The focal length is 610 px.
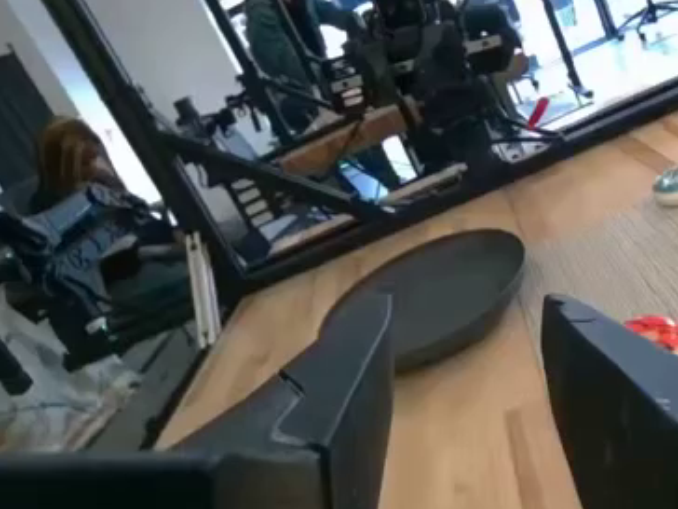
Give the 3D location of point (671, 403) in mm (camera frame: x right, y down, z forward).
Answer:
(37, 17, 63)

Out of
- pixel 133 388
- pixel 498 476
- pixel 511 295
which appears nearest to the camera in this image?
pixel 498 476

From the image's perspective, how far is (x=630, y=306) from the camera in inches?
15.65

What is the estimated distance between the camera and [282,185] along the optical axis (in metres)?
0.794

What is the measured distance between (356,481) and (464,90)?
2.220 feet

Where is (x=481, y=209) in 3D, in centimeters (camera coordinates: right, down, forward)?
(16.8, -5.2, 69.6)

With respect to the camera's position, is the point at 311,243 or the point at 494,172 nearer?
the point at 494,172

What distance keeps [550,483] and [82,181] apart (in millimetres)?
865

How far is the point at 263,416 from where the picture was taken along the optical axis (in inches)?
2.62

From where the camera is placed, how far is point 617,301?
411 millimetres

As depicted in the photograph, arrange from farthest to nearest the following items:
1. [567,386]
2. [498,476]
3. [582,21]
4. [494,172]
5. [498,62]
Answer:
[582,21], [494,172], [498,62], [498,476], [567,386]

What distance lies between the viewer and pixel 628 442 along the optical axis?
71mm

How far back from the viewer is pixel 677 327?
0.335 metres

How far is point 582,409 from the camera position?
8.5 centimetres

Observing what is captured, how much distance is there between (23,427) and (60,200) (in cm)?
217.8

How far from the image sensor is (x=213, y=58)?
3.392 metres

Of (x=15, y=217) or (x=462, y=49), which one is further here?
(x=15, y=217)

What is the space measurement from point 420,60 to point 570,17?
385.2 cm

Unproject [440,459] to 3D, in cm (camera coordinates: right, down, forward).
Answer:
(6.2, 12.4, 36.8)

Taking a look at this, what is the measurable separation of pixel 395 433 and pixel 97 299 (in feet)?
2.079

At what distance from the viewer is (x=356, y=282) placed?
63.6 cm

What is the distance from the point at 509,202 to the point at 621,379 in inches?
24.87

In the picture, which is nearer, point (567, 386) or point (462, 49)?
point (567, 386)
